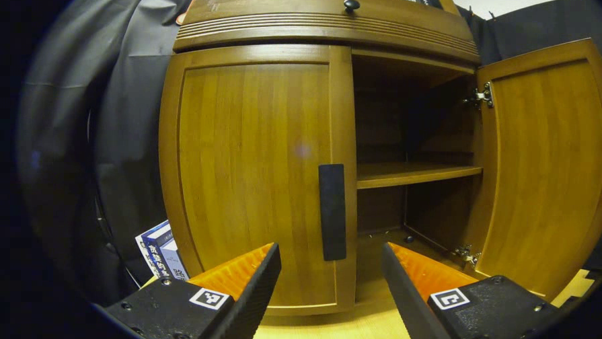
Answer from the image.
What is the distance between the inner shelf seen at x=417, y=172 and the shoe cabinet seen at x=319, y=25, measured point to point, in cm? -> Roughly 31 centimeters.
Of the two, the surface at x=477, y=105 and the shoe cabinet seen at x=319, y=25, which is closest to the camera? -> The shoe cabinet seen at x=319, y=25 is nearer.
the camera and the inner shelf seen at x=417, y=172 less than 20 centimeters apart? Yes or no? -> no
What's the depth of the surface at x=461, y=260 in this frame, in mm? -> I'd estimate 350 millimeters.
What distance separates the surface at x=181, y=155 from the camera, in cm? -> Approximately 26 centimeters.
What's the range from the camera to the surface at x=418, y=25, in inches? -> 10 inches or so.
